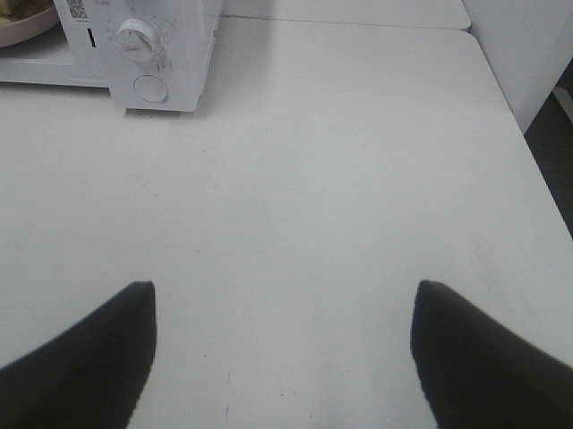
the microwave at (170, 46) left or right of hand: left
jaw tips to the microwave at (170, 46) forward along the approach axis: 37.7 centimetres
